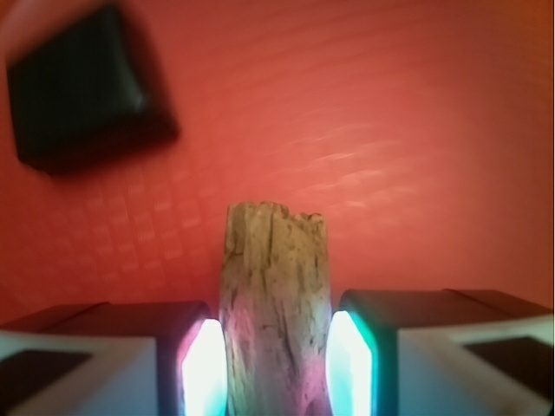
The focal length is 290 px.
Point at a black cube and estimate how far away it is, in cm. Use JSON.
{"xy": [88, 87], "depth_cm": 7.9}
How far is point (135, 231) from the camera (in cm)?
9.2
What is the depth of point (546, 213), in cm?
8.5
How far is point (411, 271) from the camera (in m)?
0.09
